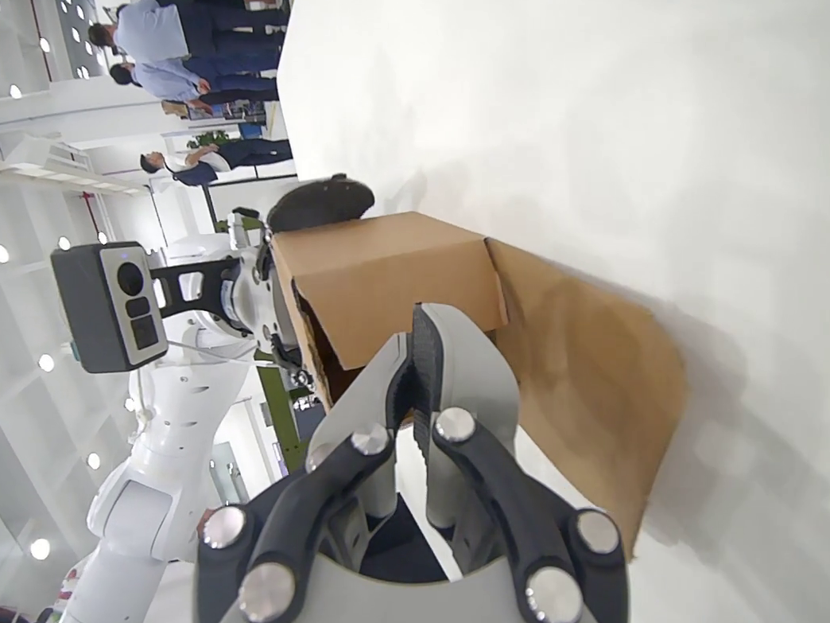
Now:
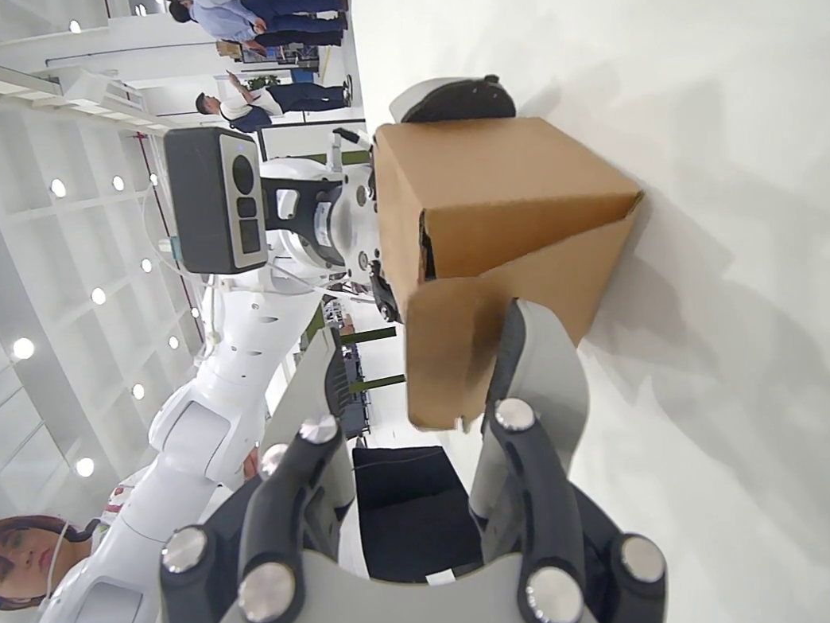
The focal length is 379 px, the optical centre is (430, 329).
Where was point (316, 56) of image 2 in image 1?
[262, 110]
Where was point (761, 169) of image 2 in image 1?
[581, 272]
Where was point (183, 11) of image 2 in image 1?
[125, 74]
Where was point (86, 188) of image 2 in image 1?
[30, 252]
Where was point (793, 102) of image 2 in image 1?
[594, 218]
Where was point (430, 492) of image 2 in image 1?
[402, 541]
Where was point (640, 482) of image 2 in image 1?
hidden
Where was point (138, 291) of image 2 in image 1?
hidden
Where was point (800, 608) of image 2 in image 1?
out of view
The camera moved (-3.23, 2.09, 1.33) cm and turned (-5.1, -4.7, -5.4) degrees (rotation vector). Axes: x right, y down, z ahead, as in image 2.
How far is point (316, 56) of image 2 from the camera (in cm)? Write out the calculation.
In image 1: (262, 110)
Lens distortion: too large to triangulate
Depth ≈ 378.5 cm
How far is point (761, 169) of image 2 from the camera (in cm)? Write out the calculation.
In image 1: (581, 272)
Lens distortion: too large to triangulate
Depth ≈ 9.5 cm
